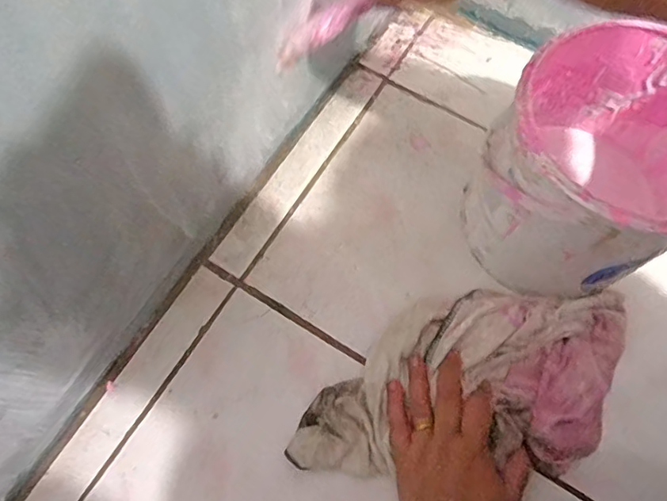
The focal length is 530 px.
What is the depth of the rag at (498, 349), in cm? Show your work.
Edge pixels: (285, 454), (622, 297)
True span: about 33.2 cm
Apparent span = sqrt((622 - 285)^2 + (454 - 297)^2) = 372 px
Distance from the camera = focal length * true span / apparent span = 530 * 33.2 / 372 = 47.3 cm
